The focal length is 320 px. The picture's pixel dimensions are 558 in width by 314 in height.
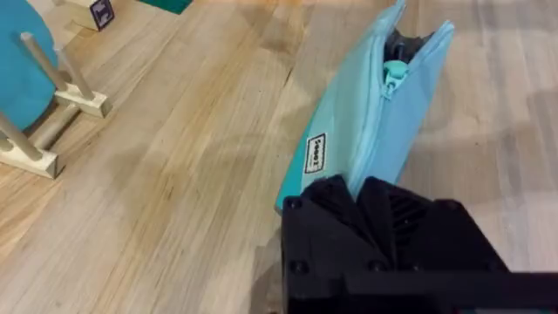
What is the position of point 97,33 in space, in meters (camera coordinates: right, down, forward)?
(-0.194, -0.137, 0.343)

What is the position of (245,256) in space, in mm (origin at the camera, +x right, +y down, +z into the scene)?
(-23, 73, 240)

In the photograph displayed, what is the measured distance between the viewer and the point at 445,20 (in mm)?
437

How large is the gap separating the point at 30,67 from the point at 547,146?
49.3 cm

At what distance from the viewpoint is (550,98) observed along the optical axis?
377 millimetres

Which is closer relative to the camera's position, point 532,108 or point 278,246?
point 278,246

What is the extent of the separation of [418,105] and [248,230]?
16.7cm

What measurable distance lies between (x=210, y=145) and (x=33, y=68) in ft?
0.498

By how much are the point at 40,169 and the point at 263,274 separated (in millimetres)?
187

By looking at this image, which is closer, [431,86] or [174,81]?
[431,86]

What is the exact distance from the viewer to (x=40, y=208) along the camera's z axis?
24.0cm

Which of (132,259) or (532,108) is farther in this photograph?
(532,108)

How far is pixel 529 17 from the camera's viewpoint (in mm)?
468

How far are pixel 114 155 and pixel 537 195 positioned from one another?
389mm

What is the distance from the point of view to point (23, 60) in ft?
0.811

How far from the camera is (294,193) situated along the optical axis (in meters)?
0.241

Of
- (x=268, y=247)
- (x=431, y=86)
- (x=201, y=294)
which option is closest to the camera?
(x=201, y=294)

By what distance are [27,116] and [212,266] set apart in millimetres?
196

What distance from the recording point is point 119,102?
0.983ft

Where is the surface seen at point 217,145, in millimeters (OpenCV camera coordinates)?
(-53, -14, 288)

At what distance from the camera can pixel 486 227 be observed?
0.911ft

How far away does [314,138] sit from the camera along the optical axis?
252 mm

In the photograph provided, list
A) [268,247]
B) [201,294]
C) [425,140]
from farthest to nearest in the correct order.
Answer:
[425,140] > [268,247] > [201,294]
